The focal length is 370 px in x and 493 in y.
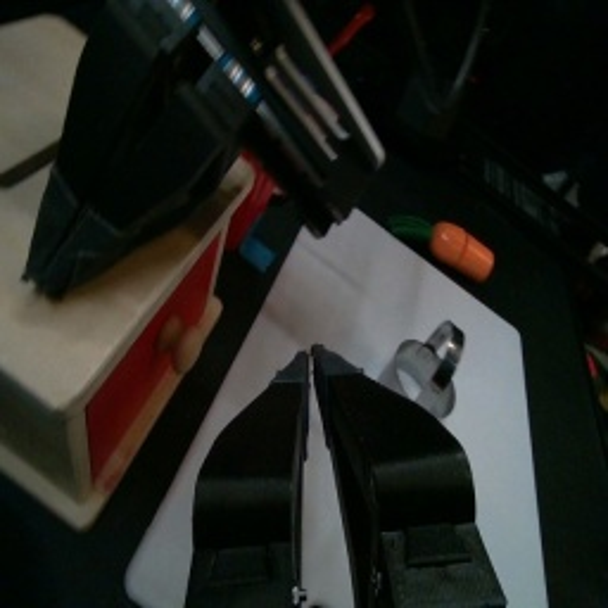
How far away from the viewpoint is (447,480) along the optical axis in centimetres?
7.2

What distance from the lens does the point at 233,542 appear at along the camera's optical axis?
7.0cm

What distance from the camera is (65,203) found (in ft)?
0.416

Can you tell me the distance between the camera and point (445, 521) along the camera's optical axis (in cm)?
7.1

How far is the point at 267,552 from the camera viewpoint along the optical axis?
0.070 m

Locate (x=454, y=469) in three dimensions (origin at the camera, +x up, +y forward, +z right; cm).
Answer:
(-2.4, 7.2, 2.9)

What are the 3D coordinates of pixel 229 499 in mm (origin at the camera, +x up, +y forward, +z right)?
(-28, 70, -14)

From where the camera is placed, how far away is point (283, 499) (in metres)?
0.071

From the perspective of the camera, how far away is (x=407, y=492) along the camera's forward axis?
71 mm

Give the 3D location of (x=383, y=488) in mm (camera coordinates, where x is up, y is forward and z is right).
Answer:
(-26, 71, 15)

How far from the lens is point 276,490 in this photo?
7.1 cm

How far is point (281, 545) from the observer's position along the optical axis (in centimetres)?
7.0
